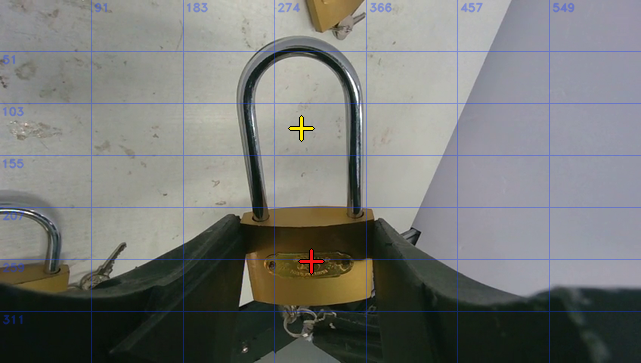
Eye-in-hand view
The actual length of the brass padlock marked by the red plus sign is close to 11.4 centimetres.
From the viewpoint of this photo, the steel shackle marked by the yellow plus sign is 33.2 centimetres away.
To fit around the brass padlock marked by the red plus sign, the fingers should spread 4.6 centimetres.
